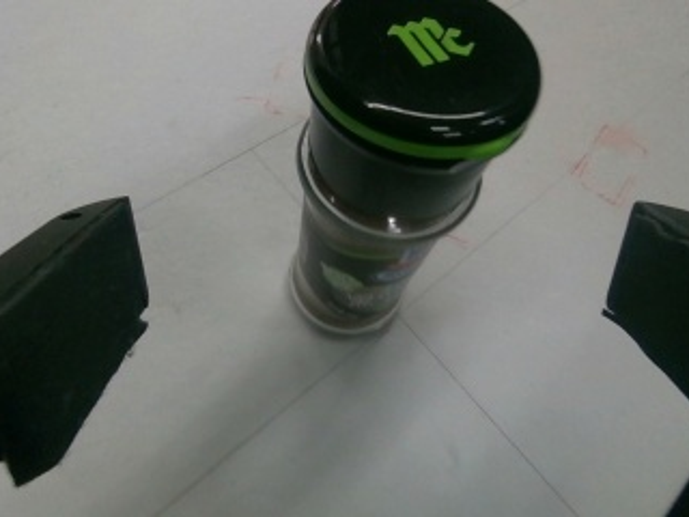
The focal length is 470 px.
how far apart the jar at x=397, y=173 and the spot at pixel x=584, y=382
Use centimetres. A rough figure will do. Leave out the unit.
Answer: 13
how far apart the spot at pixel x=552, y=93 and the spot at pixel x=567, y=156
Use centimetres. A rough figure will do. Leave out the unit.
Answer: 4
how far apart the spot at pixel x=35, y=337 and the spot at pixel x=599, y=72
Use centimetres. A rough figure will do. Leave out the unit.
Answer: 28
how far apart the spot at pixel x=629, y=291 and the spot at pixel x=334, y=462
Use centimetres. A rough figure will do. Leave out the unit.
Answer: 10
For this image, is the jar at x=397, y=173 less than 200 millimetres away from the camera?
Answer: yes
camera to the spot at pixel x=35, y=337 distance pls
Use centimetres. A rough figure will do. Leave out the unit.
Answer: 6
